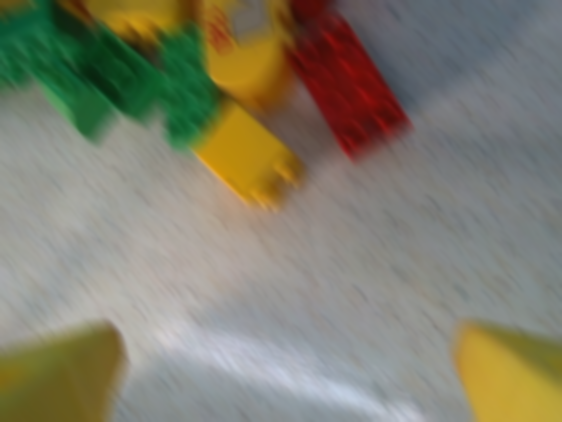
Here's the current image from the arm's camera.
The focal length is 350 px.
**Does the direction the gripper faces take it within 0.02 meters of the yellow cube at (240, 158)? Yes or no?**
No.

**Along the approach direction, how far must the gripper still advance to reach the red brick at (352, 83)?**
0.102 meters.

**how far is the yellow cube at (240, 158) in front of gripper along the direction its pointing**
0.086 meters.

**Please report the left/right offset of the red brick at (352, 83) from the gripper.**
Right: 0.031 meters.

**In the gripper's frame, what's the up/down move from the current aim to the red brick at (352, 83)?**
Up: 0.056 meters.

